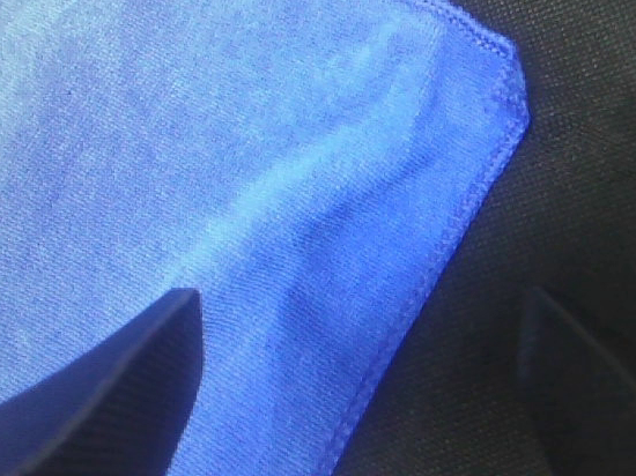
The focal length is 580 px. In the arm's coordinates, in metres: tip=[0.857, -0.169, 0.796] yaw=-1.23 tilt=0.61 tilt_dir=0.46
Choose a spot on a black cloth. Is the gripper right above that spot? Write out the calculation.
Black cloth: at (607, 210)
Where the gripper would land: (366, 327)
Error right in the picture ≈ 0.064 m
Error up in the picture ≈ 0.030 m
Picture right, in the arm's axes = (cos(yaw), sin(yaw)) = (cos(-1.23), sin(-1.23)) = (0.334, -0.942)
Picture up, in the arm's axes = (-sin(yaw), cos(yaw)) = (0.942, 0.334)
Move = error right × picture right + error up × picture up = 0.064 × (0.334, -0.942) + 0.030 × (0.942, 0.334) = (0.050, -0.050) m
New position = tip + move = (0.857, -0.169) + (0.050, -0.050) = (0.907, -0.219) m
Length of the move = √(0.050² + (-0.050)²) = 0.071 m
Lined up (within 0.02 m)? 0.071 ≥ 0.02, so no
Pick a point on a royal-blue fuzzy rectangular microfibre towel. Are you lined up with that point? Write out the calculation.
Royal-blue fuzzy rectangular microfibre towel: at (271, 128)
Where the gripper would land: (366, 327)
Error right in the picture ≈ -0.026 m
Error up in the picture ≈ 0.054 m
Picture right, in the arm's axes = (cos(yaw), sin(yaw)) = (cos(-1.23), sin(-1.23)) = (0.334, -0.942)
Picture up, in the arm's axes = (-sin(yaw), cos(yaw)) = (0.942, 0.334)
Move = error right × picture right + error up × picture up = -0.026 × (0.334, -0.942) + 0.054 × (0.942, 0.334) = (0.042, 0.043) m
New position = tip + move = (0.857, -0.169) + (0.042, 0.043) = (0.899, -0.126) m
Length of the move = √(0.042² + 0.043²) = 0.060 m
Lined up (within 0.02 m)? 0.060 ≥ 0.02, so no
